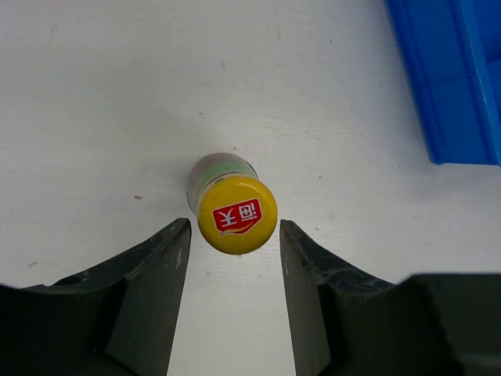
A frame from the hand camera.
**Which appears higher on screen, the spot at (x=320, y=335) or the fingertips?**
the fingertips

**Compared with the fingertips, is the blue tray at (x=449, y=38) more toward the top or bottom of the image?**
top

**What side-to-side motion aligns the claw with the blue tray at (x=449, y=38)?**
right 17.9 cm

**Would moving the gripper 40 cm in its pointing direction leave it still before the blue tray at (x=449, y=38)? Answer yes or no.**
no

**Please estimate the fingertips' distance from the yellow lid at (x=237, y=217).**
2.8 cm

